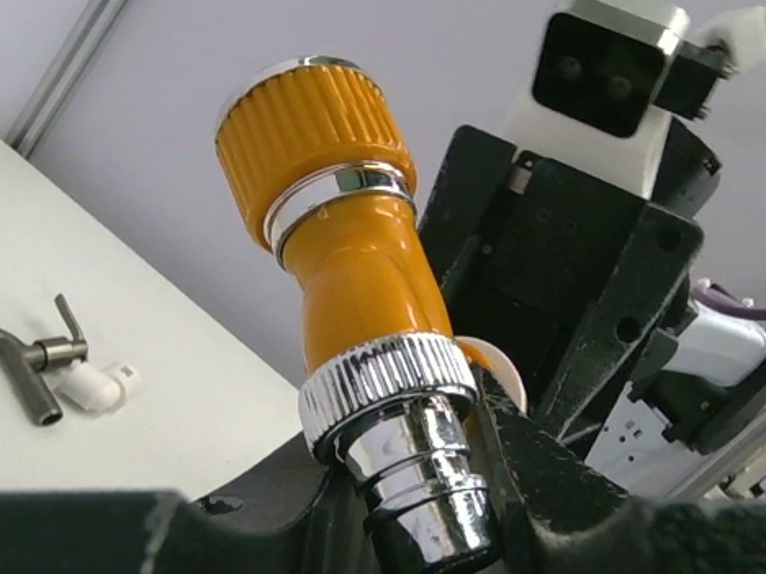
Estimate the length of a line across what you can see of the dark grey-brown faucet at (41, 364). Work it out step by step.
Actual size ≈ 7.1 cm
Edges: (11, 380), (86, 343)
Apparent size = √((86 - 11)² + (380 - 343)²) = 84 px
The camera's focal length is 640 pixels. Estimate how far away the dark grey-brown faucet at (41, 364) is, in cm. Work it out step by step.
Depth = focal length · actual size / apparent size = 640 · 7.1 / 84 = 54.1 cm
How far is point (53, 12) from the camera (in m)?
0.772
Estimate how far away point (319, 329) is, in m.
0.107
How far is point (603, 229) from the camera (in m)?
0.221
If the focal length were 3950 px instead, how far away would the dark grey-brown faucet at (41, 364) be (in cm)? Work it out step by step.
Depth = focal length · actual size / apparent size = 3950 · 7.1 / 84 = 333.9 cm
